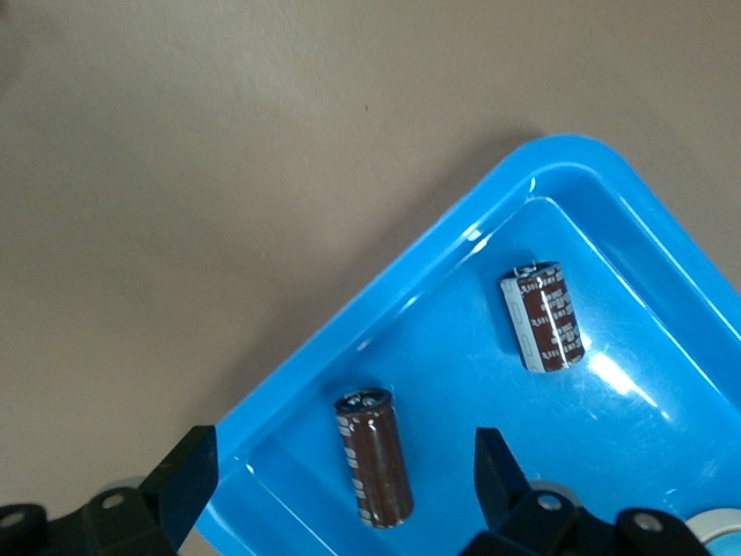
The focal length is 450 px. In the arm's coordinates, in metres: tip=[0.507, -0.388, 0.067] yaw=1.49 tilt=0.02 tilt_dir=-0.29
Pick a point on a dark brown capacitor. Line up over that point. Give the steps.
Dark brown capacitor: pixel (366, 419)
Going straight down, the gripper lands at: (353, 396)
Gap right in the picture ≈ 0.006 m
Gap up in the picture ≈ -0.008 m
Picture right, in the arm's axes = (cos(yaw), sin(yaw)) = (cos(1.49), sin(1.49)) = (0.081, 0.997)
Picture up, in the arm's axes = (-sin(yaw), cos(yaw)) = (-0.997, 0.081)
Move = gap right * picture right + gap up * picture up = 0.006 * (0.081, 0.997) + (-0.008) * (-0.997, 0.081) = (0.008, 0.005) m
Target = tip + move = (0.507, -0.388) + (0.008, 0.005) = (0.515, -0.383) m
Distance to move = sqrt(0.008^2 + 0.005^2) = 0.009 m
Lined up already (within 0.02 m)? 0.009 < 0.02, so yes
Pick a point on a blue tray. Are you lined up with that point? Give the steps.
Blue tray: pixel (633, 428)
Going straight down, the gripper lands at: (353, 396)
Gap right in the picture ≈ 0.148 m
Gap up in the picture ≈ -0.026 m
Picture right, in the arm's axes = (cos(yaw), sin(yaw)) = (cos(1.49), sin(1.49)) = (0.081, 0.997)
Picture up, in the arm's axes = (-sin(yaw), cos(yaw)) = (-0.997, 0.081)
Move = gap right * picture right + gap up * picture up = 0.148 * (0.081, 0.997) + (-0.026) * (-0.997, 0.081) = (0.038, 0.145) m
Target = tip + move = (0.507, -0.388) + (0.038, 0.145) = (0.545, -0.243) m
Distance to move = sqrt(0.038^2 + 0.145^2) = 0.150 m
Lined up (within 0.02 m)? 0.150 >= 0.02, so no
